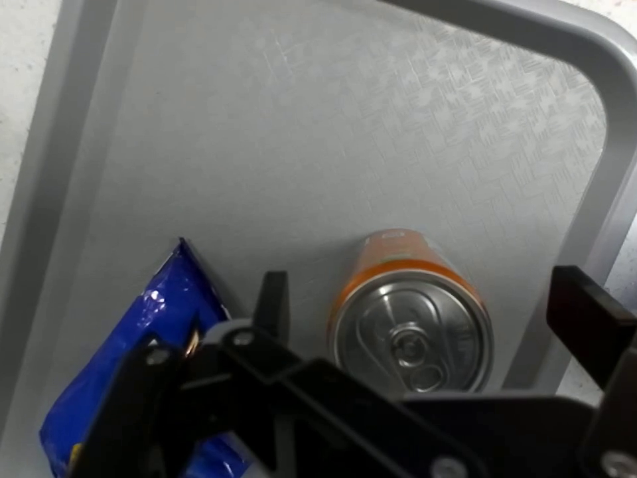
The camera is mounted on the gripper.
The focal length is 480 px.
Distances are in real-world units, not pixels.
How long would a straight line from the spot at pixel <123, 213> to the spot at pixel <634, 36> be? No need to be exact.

28cm

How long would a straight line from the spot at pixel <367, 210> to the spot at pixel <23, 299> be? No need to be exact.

20cm

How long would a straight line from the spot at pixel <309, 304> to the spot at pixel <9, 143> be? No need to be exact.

20cm

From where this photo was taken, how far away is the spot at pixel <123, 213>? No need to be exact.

28cm

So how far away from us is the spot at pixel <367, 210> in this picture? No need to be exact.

26cm

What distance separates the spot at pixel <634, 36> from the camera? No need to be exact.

23cm

